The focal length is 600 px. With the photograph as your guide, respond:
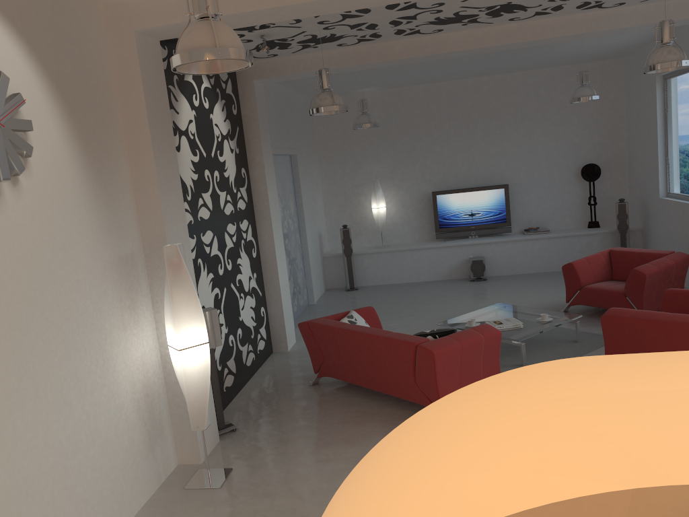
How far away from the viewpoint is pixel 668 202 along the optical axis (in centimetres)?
876

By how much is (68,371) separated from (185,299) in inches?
36.1

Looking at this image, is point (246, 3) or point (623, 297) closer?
point (246, 3)

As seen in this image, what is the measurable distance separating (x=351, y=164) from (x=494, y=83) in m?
2.94

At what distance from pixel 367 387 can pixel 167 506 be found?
204cm

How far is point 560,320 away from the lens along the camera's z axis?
21.3ft

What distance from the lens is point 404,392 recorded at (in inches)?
201

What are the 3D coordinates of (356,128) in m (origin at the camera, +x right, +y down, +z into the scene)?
(0.18, -1.85, 8.49)

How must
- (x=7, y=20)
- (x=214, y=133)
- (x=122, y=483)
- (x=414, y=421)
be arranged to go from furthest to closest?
(x=214, y=133), (x=122, y=483), (x=7, y=20), (x=414, y=421)

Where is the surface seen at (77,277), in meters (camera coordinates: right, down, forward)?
(-1.64, 0.11, 3.67)

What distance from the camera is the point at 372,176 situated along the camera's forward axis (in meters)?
11.2

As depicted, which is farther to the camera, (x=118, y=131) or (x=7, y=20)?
(x=118, y=131)

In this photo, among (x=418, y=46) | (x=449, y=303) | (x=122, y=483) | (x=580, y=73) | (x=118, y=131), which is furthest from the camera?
(x=449, y=303)

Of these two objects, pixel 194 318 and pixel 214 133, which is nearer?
pixel 194 318

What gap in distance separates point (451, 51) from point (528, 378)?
5.98 m

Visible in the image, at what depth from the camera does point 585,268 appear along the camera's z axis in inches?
299

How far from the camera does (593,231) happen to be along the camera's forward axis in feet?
33.3

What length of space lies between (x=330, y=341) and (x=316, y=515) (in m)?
2.01

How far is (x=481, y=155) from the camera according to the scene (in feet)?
35.6

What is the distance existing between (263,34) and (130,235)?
248cm

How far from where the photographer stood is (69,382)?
3.51 meters

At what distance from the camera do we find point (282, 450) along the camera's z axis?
15.8 ft

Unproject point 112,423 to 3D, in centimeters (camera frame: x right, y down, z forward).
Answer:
(-152, 108, 390)
